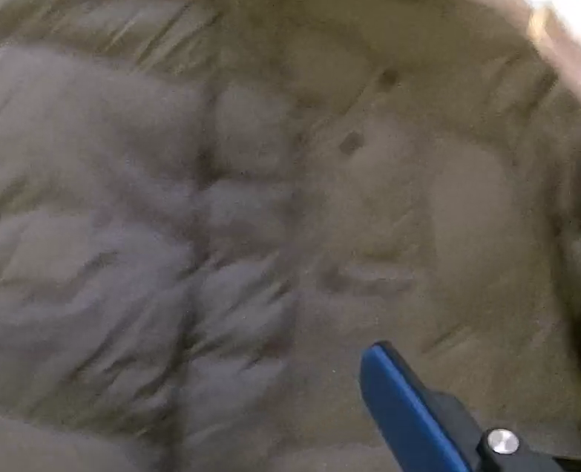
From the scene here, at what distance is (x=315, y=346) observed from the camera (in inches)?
8.18

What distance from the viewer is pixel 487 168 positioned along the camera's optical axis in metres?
0.268

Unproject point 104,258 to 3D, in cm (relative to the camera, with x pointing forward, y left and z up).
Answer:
(17.6, 7.6, -1.0)

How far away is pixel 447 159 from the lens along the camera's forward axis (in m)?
0.258

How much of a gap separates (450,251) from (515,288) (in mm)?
57

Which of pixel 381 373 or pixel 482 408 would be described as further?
pixel 482 408

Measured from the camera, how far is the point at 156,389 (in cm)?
17.3

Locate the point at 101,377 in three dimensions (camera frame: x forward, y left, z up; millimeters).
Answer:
(164, 73, -57)

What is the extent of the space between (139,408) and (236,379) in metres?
0.044

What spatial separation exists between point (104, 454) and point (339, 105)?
0.204 metres

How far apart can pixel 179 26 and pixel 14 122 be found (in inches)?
3.77

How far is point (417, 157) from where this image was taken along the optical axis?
0.823 ft

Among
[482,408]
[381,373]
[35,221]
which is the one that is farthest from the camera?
[482,408]

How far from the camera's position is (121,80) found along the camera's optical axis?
0.635 ft

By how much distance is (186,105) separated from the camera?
0.207 meters

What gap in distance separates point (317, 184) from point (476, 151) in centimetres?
11.6

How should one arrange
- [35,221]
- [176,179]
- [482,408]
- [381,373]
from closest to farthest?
1. [381,373]
2. [35,221]
3. [176,179]
4. [482,408]

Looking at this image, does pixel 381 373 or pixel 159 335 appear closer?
pixel 381 373

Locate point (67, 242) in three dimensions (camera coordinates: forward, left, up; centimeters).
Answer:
(17.1, 9.1, -0.3)

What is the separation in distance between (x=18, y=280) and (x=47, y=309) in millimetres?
17

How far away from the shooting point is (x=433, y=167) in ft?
0.832

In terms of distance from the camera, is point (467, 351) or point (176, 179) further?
point (467, 351)

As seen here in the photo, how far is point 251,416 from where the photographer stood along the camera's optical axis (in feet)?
0.619
